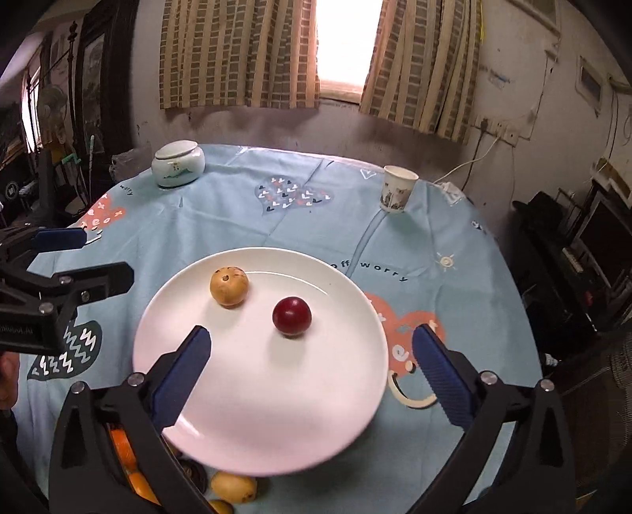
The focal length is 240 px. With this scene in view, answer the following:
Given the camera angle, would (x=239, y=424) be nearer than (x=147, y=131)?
Yes

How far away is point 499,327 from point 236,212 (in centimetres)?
46.9

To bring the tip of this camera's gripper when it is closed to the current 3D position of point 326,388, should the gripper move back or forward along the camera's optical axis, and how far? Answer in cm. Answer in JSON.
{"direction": "forward", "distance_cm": 8.1}

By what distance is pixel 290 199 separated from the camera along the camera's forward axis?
472 mm

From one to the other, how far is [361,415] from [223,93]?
124.4 centimetres

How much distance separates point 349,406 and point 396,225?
1.094ft

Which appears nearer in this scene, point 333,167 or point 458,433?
point 458,433

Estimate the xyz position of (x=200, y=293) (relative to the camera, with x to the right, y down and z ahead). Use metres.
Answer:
(-0.136, 0.042, 0.270)

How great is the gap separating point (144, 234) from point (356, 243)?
1.211ft

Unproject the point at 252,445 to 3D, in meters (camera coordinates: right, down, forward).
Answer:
(-0.052, 0.162, 0.160)

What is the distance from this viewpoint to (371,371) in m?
0.21

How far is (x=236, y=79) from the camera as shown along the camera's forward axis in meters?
0.82

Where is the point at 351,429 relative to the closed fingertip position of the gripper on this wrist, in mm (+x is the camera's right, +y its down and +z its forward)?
(31, 105, 33)

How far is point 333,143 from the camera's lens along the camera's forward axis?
3.419 ft

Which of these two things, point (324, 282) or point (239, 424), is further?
point (324, 282)

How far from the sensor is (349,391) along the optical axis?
0.21 meters

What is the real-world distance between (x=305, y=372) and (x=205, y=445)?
4.79 inches

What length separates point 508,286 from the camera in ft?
1.06

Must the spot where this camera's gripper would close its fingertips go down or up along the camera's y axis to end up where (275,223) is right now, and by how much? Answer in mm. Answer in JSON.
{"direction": "up", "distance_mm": 96}

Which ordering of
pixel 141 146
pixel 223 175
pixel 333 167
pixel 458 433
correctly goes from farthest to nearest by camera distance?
1. pixel 141 146
2. pixel 333 167
3. pixel 223 175
4. pixel 458 433

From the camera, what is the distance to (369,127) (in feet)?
3.12

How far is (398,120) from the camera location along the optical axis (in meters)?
0.79

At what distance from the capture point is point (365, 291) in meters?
0.31

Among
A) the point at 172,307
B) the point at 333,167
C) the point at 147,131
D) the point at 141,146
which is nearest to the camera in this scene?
the point at 172,307

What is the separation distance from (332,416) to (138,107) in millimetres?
1819

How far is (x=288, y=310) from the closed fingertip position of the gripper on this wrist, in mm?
108

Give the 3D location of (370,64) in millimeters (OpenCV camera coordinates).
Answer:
(220, -735, 686)
